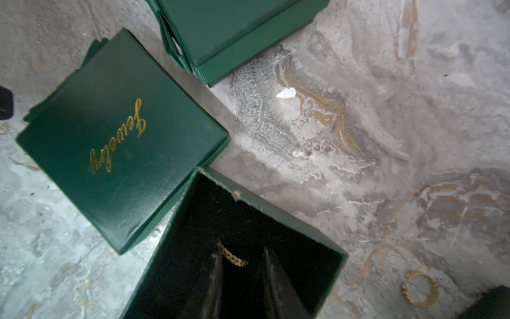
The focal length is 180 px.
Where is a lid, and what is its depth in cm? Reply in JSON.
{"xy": [119, 135], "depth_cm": 9.7}
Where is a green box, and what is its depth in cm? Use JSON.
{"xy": [220, 32], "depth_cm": 8.4}
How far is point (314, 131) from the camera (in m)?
0.118
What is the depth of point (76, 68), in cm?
12.0
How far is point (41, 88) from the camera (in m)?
0.120
